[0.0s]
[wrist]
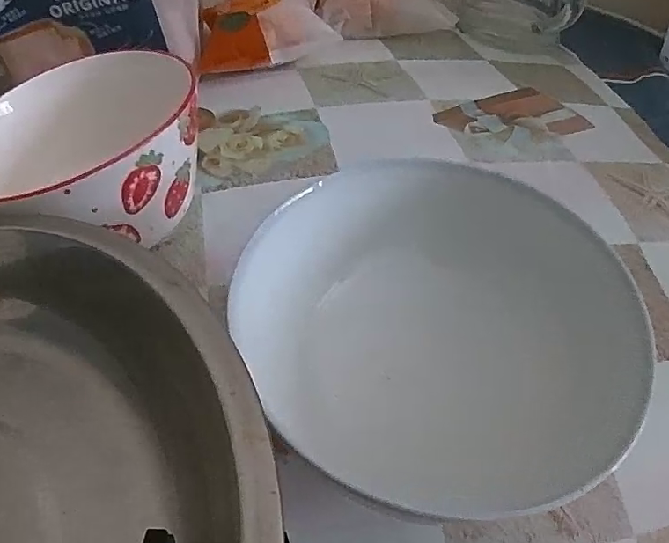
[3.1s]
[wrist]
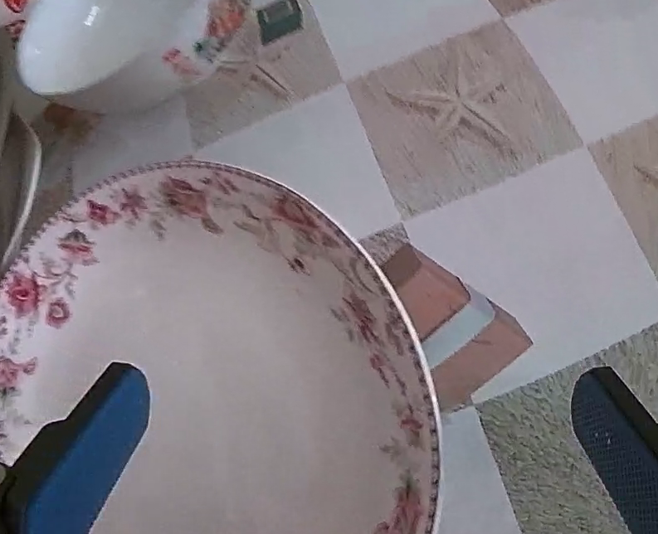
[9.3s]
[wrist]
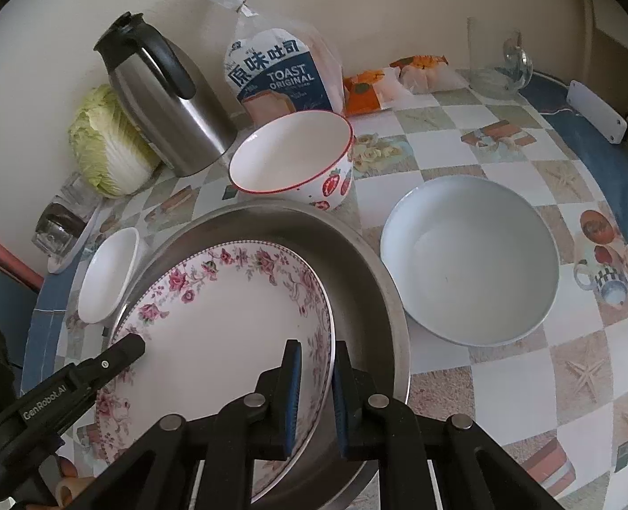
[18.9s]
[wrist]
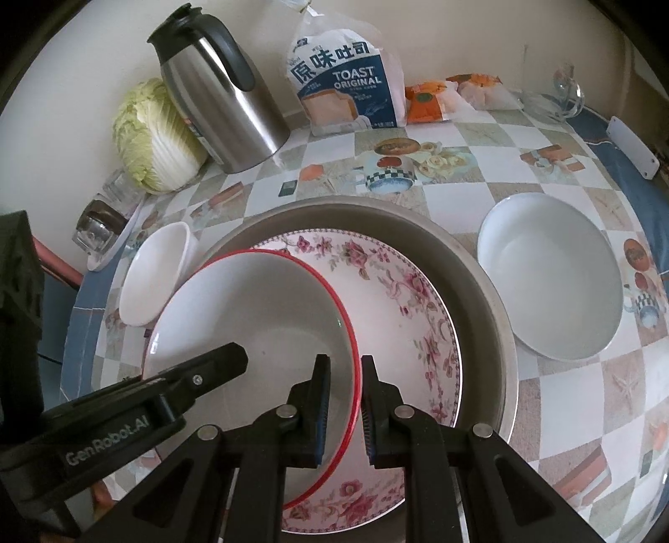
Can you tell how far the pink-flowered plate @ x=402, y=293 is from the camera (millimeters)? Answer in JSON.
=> {"result_mm": 142}
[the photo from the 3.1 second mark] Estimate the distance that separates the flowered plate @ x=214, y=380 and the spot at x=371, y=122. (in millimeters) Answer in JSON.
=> {"result_mm": 104}
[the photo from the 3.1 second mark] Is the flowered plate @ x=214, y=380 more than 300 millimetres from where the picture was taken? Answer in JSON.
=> {"result": false}
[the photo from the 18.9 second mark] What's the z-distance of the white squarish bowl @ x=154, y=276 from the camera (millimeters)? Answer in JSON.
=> {"result_mm": 242}
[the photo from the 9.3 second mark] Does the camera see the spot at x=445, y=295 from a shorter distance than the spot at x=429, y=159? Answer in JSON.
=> {"result": true}
